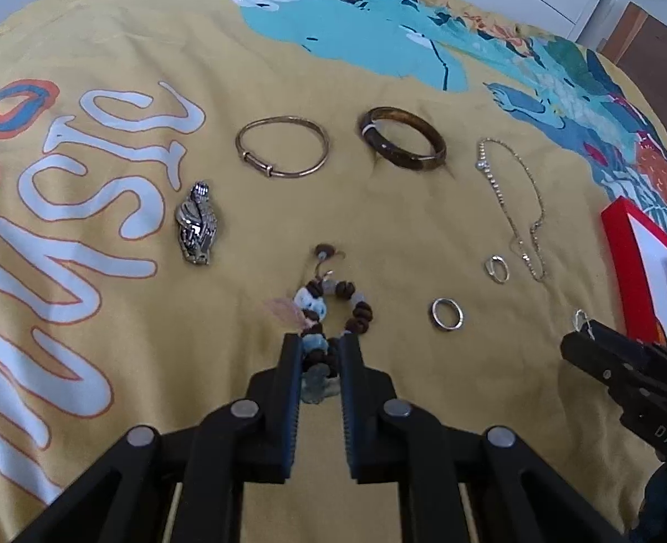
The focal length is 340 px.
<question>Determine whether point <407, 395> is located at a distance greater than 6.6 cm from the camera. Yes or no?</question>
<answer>Yes.</answer>
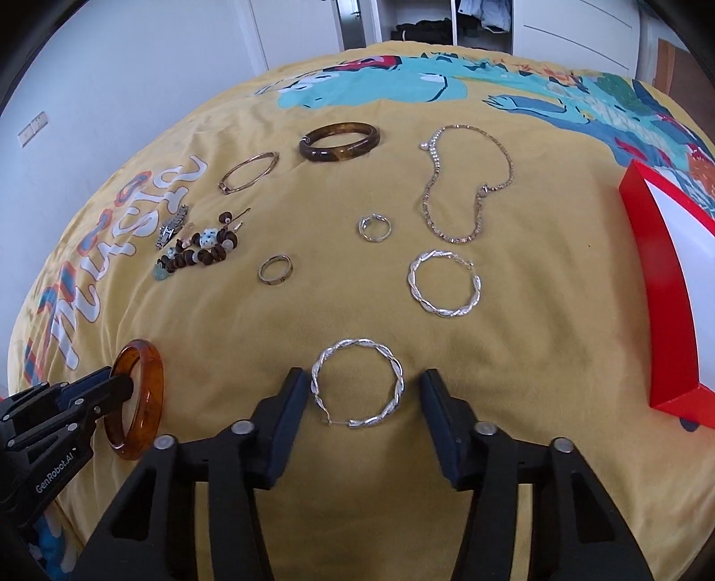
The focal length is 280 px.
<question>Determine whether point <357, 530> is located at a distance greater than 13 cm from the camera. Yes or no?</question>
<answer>No.</answer>
